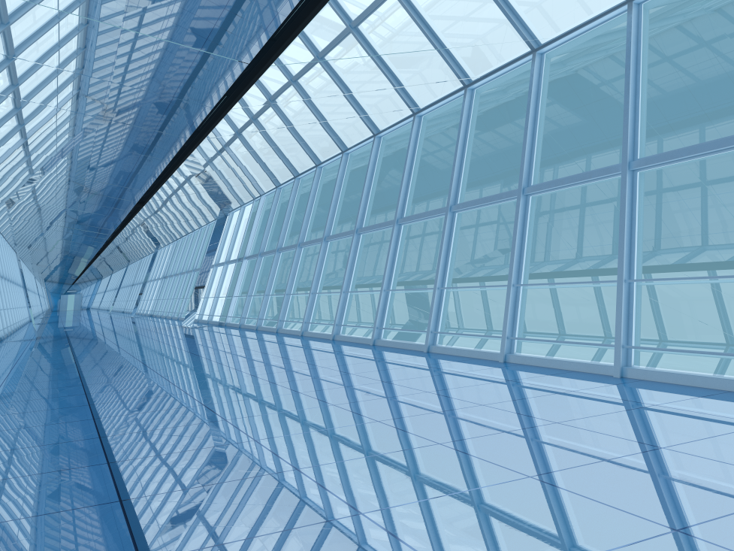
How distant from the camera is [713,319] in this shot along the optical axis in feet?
171

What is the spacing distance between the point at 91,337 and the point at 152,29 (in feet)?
54.7

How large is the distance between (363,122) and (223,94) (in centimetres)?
509

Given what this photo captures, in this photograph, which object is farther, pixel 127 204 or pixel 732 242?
pixel 732 242

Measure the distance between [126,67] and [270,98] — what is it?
205cm

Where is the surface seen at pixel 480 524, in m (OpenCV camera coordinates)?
(0.51, 1.05, 3.32)

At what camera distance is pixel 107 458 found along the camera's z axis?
16.5ft

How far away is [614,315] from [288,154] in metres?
39.7

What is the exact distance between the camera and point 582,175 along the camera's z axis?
8256 millimetres

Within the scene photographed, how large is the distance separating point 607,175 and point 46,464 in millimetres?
6409

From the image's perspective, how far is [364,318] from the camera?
34.8 meters

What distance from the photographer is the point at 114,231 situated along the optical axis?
2666 cm

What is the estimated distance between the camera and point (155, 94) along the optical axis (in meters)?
8.52

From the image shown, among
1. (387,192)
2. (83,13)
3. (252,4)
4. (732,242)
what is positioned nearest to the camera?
(252,4)

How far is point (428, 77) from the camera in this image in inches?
386

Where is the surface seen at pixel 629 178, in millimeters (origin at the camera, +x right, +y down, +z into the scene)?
(3105, -1104, 7538)

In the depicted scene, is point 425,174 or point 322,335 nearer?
point 322,335

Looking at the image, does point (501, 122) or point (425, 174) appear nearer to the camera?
point (425, 174)

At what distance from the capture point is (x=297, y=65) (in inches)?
290

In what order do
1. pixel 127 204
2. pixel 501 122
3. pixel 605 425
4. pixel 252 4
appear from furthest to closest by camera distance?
1. pixel 501 122
2. pixel 127 204
3. pixel 252 4
4. pixel 605 425

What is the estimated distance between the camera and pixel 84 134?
11217 millimetres

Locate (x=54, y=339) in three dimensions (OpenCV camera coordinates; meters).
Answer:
(-9.62, 1.84, 21.15)

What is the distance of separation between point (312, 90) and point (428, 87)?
265cm
